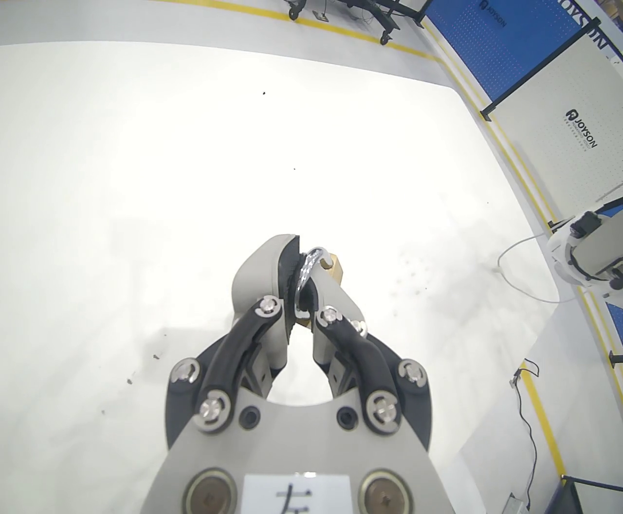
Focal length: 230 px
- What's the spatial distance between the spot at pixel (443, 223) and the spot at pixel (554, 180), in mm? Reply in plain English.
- The real-world distance between the spot at pixel (443, 223) and the spot at pixel (554, 180) is approximately 2904 mm.
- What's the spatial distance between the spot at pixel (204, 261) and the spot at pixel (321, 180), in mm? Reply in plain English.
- The real-world distance between the spot at pixel (204, 261) and the spot at pixel (321, 180) is approximately 175 mm.
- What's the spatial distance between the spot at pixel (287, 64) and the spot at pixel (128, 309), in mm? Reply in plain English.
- The real-world distance between the spot at pixel (287, 64) and the spot at pixel (128, 309) is approximately 379 mm.
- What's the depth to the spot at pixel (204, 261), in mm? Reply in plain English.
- The spot at pixel (204, 261) is at a depth of 213 mm.
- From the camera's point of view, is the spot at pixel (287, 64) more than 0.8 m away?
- No.
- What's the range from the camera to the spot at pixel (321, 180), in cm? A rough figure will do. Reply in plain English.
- Seen from the camera, the spot at pixel (321, 180) lies at a depth of 30 cm.
